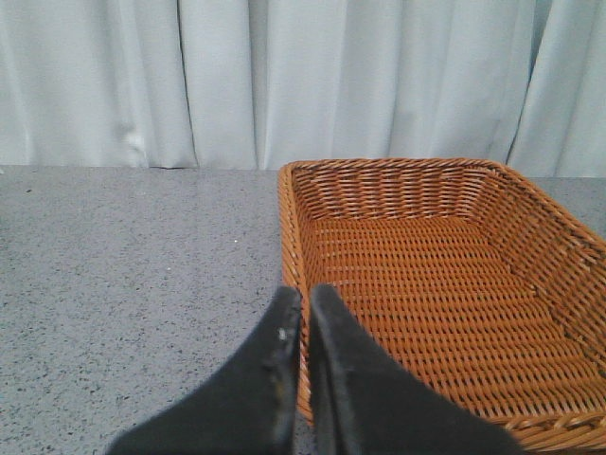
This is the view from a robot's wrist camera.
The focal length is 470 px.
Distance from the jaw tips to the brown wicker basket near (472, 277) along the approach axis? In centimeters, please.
25.4
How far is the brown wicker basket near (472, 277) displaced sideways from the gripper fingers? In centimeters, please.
right by 14.7
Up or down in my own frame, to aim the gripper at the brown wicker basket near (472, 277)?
down
